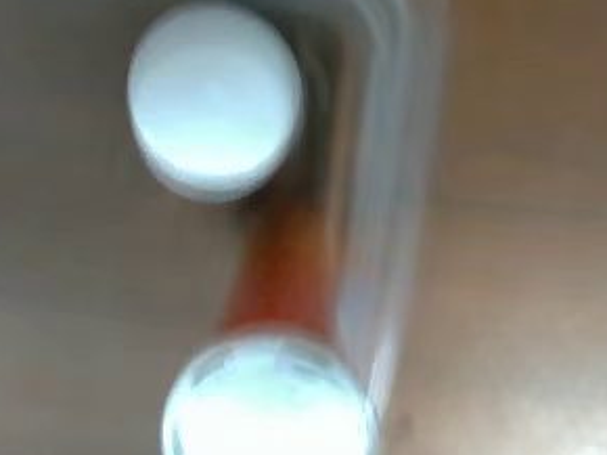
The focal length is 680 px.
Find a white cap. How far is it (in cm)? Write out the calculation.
Position in the image: (214, 76)
Opposite edges: (130, 101), (302, 101)
Size in the image = 302 - 130 = 172 px
Actual size ≈ 3.3 cm
Depth = focal length × actual size / size in the image = 680 × 3.3 / 172 = 13.0 cm
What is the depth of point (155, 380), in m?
0.266
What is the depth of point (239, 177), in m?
0.132
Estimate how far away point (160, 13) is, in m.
0.230
